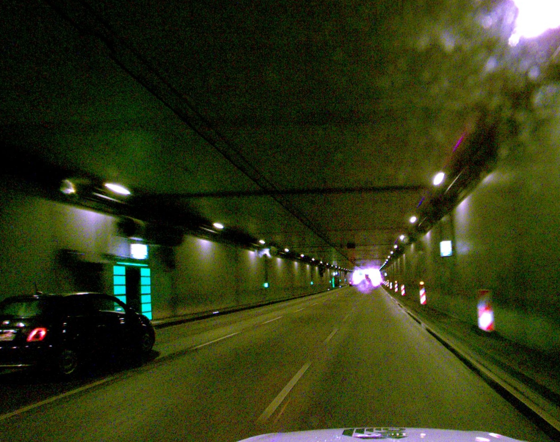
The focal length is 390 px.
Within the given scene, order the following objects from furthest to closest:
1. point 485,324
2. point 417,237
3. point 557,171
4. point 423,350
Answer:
1. point 417,237
2. point 485,324
3. point 423,350
4. point 557,171

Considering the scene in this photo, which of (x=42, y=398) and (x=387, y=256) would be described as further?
(x=387, y=256)

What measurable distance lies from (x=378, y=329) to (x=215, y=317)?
386 inches

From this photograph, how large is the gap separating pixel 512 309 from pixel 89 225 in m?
13.4

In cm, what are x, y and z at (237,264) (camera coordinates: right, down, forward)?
(-269, 305, 2782)

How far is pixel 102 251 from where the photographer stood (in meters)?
15.1

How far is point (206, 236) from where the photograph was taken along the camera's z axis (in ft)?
76.8

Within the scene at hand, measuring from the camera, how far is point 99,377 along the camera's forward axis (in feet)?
23.7

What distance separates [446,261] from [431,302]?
5.10m

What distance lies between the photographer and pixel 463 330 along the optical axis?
9.95 meters

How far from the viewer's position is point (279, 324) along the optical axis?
49.6 feet

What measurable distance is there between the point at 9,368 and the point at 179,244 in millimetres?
12340

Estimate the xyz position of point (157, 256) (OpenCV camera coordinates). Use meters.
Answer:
(-5.08, 1.64, 18.41)

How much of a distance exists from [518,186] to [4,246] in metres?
12.6

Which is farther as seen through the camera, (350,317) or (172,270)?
(172,270)

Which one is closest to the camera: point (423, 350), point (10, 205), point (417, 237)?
point (423, 350)

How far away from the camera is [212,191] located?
628 inches

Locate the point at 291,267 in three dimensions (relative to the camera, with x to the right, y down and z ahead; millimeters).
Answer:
(1556, 5222, 44788)

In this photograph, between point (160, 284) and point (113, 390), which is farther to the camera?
point (160, 284)

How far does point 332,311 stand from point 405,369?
48.8 feet

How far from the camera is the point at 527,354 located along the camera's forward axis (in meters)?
6.10

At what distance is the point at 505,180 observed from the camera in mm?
8328

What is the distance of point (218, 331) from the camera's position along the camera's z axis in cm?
1355
